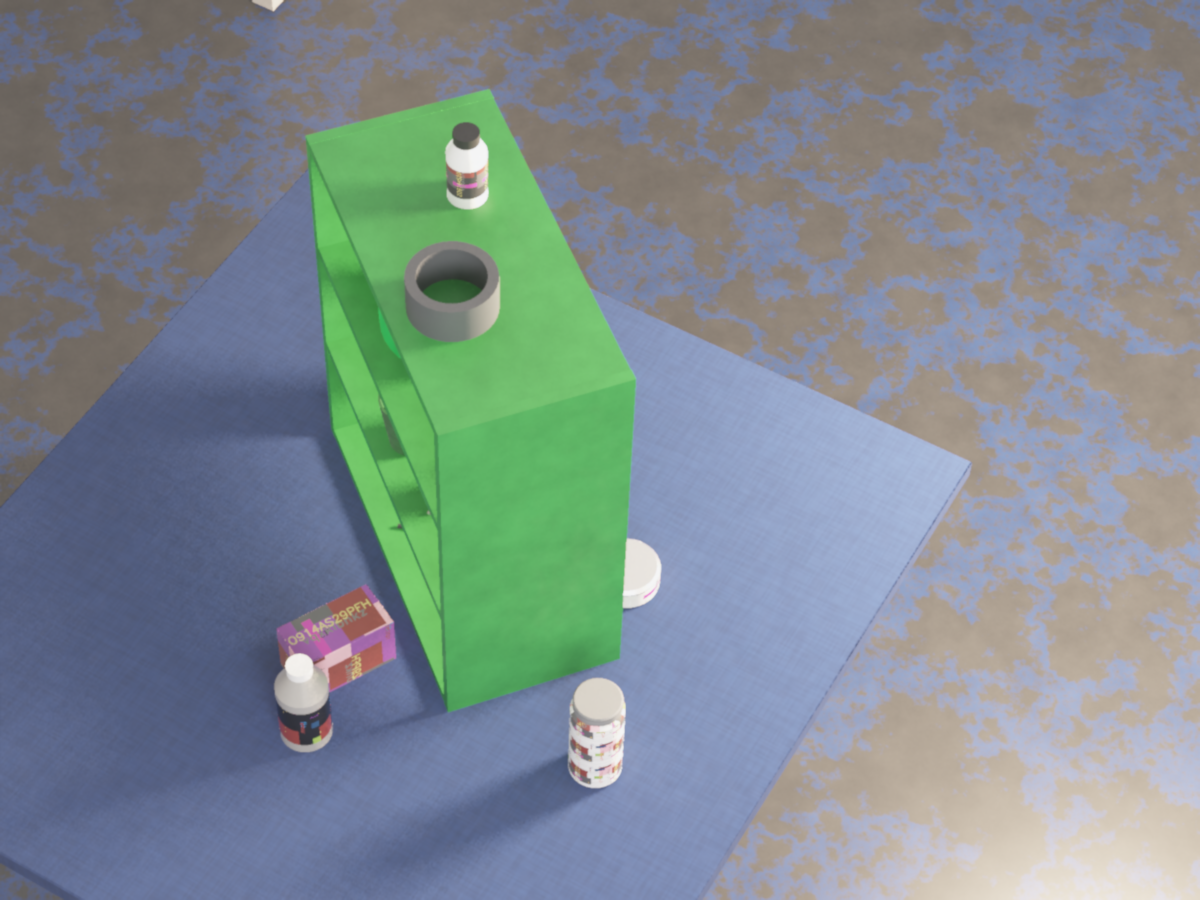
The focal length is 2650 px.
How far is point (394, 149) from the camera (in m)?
2.955
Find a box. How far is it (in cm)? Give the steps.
Pixel: (342, 637)
Edge pixels: (319, 607), (354, 678)
Span in pixels = sqrt((354 - 319)^2 + (678 - 607)^2) = 79 px
True span ≈ 9.6 cm
Distance = focal length * true span / span in pixels = 2650 * 9.6 / 79 = 322.0 cm
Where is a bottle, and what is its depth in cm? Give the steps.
Pixel: (303, 705)
Edge pixels: (277, 706), (329, 699)
Span in pixels = sqrt((329 - 277)^2 + (706 - 699)^2) = 52 px
True span ≈ 5.9 cm
Distance = focal length * true span / span in pixels = 2650 * 5.9 / 52 = 300.7 cm
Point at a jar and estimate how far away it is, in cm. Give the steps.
Pixel: (596, 733)
Edge pixels: (569, 731), (623, 734)
Span in pixels = sqrt((623 - 569)^2 + (734 - 731)^2) = 54 px
True span ≈ 6.1 cm
Distance = focal length * true span / span in pixels = 2650 * 6.1 / 54 = 299.4 cm
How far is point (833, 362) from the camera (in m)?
4.337
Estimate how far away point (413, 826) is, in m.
3.034
